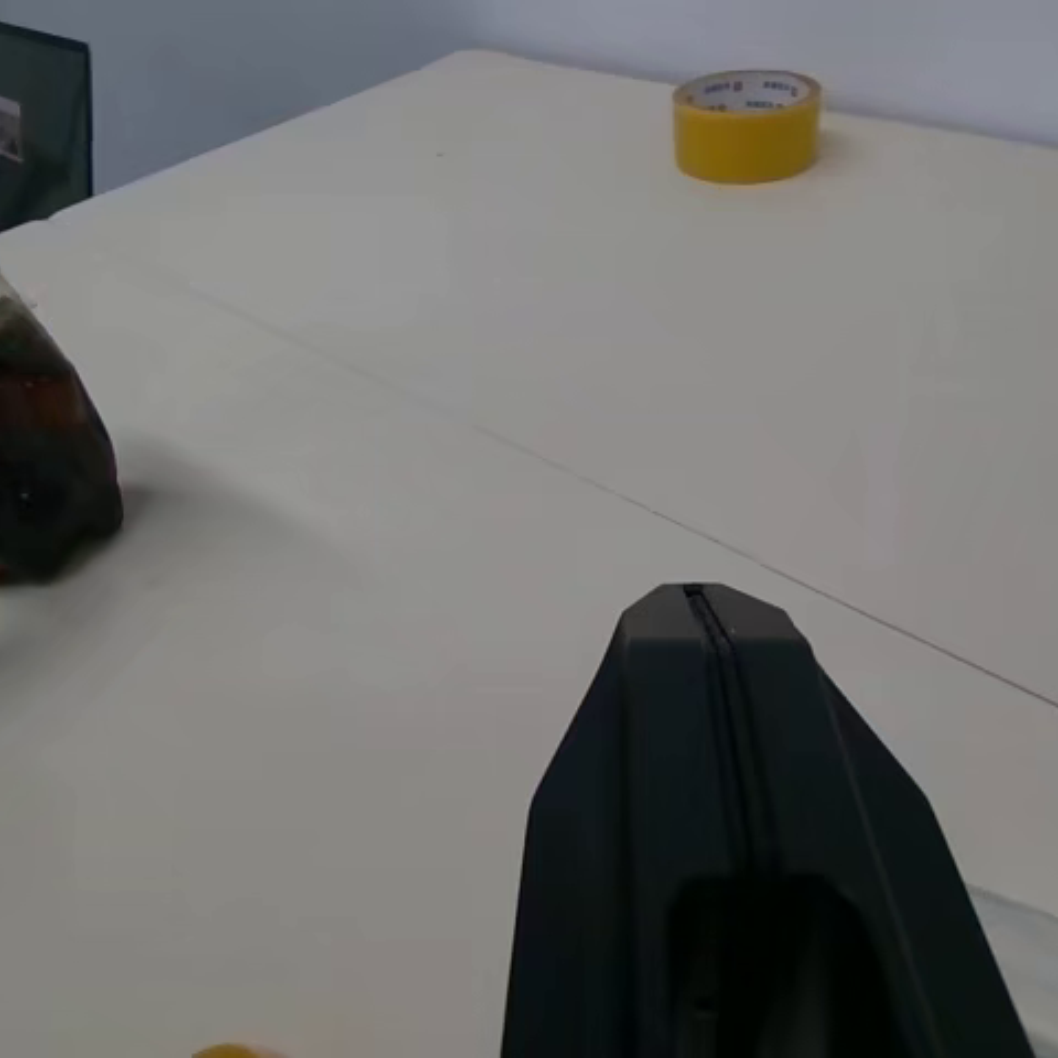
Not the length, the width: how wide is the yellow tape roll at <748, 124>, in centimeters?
8.3 centimeters
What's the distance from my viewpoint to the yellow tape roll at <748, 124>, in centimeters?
47.9 centimeters
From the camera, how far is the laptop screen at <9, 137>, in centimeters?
83.0 centimeters
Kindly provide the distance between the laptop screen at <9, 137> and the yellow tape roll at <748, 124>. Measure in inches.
29.9 inches
